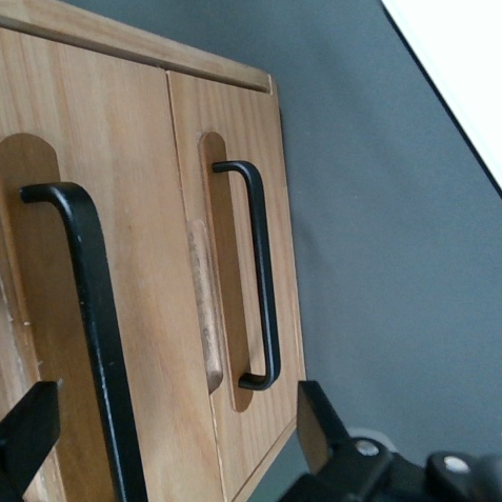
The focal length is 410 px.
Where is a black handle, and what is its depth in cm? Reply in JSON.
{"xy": [71, 199], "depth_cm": 15.4}
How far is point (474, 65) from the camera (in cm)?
29.0
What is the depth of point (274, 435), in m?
0.36
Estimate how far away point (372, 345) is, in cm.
38.2
